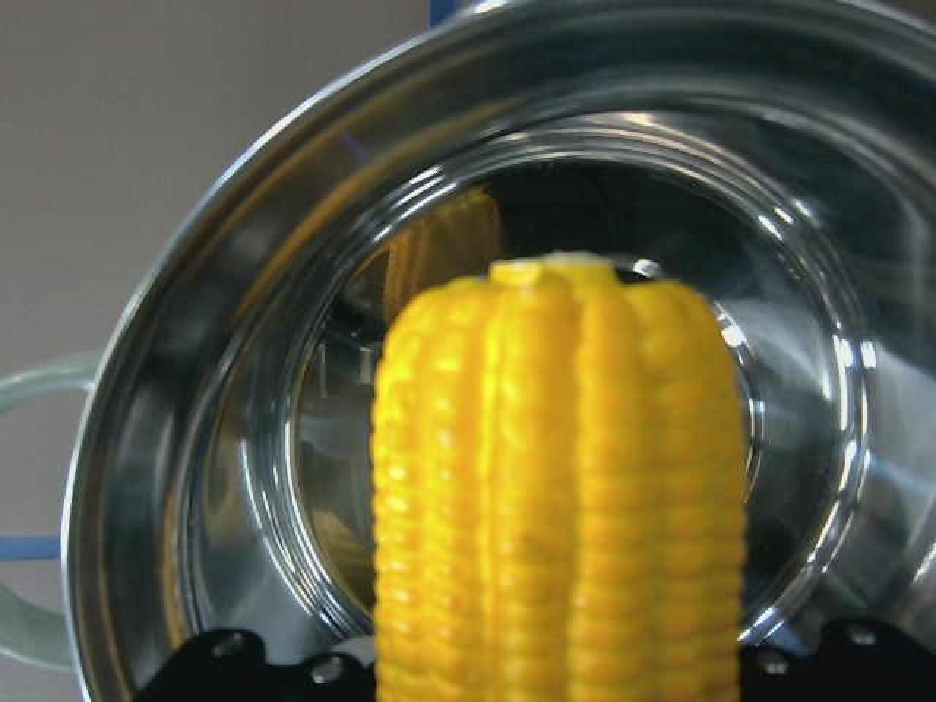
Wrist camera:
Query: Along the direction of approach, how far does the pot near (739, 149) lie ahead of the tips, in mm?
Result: Close to 39 millimetres.
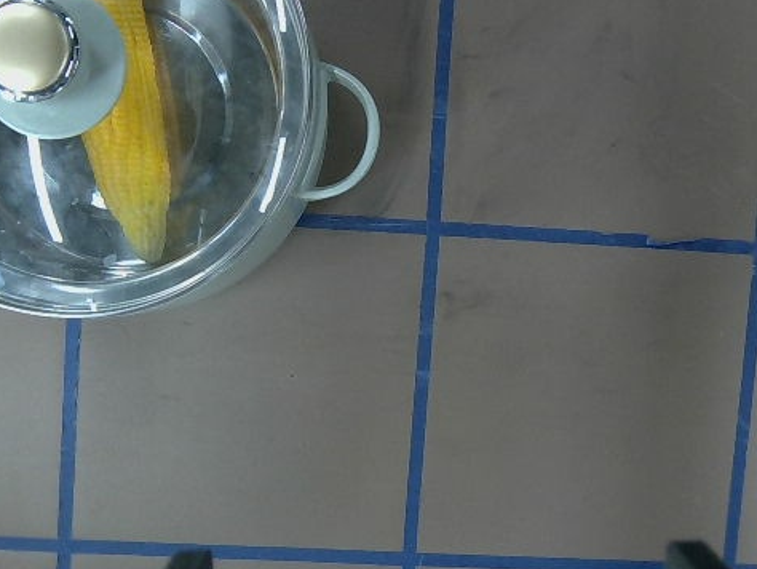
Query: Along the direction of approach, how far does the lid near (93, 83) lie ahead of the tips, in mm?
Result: Close to 183 millimetres.
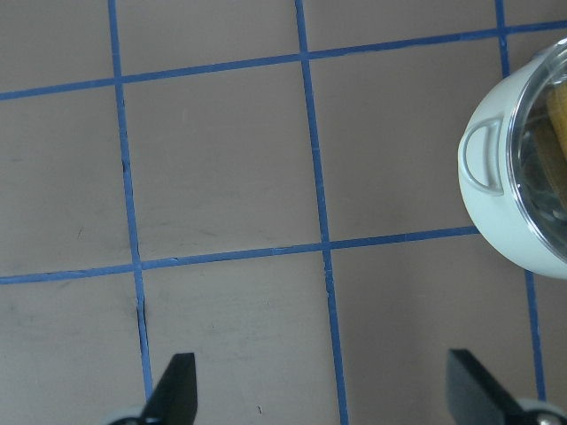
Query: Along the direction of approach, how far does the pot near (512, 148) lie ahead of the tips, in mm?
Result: Close to 215 millimetres.
